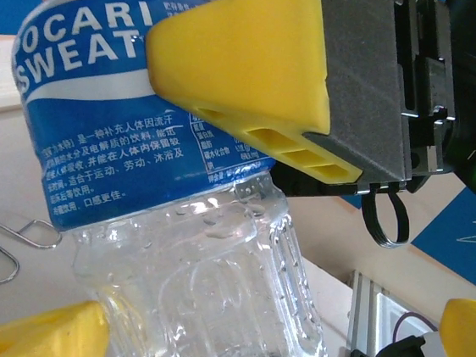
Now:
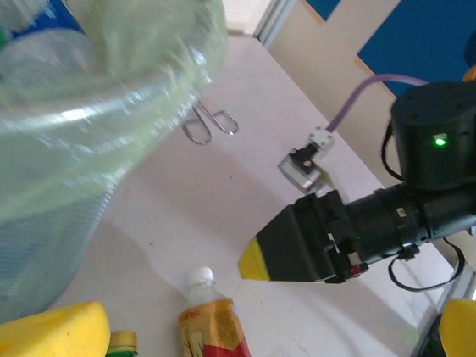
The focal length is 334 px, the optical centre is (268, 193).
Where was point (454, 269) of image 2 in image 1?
[352, 286]
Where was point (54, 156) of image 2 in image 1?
out of view
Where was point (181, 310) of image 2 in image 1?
out of view
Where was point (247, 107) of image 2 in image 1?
hidden
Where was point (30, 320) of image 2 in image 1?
on the gripper
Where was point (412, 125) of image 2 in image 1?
moved
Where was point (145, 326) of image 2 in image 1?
out of view
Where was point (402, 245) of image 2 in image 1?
moved
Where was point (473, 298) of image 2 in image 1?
[377, 309]
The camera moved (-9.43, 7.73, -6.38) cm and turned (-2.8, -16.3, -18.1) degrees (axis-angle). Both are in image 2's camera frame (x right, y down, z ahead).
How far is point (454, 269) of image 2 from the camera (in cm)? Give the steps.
Same point in image 1: (352, 286)
Lens distortion: small
Without the rotation = (352, 286) rotated by (2.8, 16.3, 18.1) degrees = (424, 317)
Parallax in y = 317 - 269 = 48 px
Pixels from centre = 317 - 193 = 124 px
Depth = (focal length * move down - pixels from centre * move ahead) / parallax = (334 * 7.73 - 124 * (-6.38)) / 48 = (2581.82 - (-791.12)) / 48 = 3372.94 / 48 = 70.3 cm
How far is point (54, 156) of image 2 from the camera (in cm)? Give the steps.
Same point in image 1: out of view, so can't triangulate
Depth by eye: about 8.8 cm
